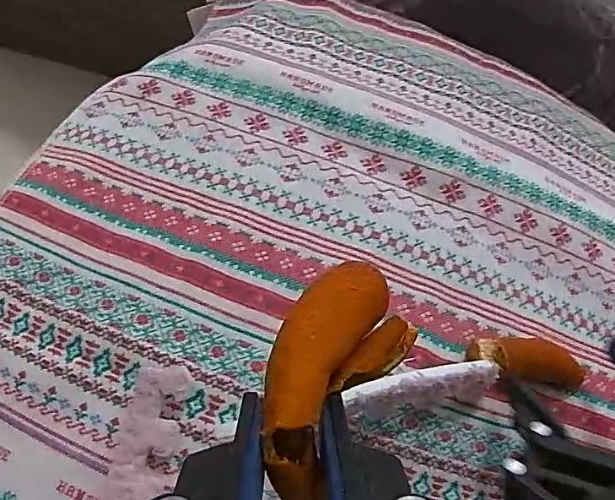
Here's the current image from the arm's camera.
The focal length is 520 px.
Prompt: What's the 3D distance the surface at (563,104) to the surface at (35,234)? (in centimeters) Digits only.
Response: 45.7

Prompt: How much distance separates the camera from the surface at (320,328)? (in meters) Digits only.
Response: 0.117

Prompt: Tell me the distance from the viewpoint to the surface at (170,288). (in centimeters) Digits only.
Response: 28.0

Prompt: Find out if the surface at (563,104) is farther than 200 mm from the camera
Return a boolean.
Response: True

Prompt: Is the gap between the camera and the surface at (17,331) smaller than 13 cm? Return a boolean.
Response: False

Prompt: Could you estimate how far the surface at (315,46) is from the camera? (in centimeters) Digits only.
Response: 41.0

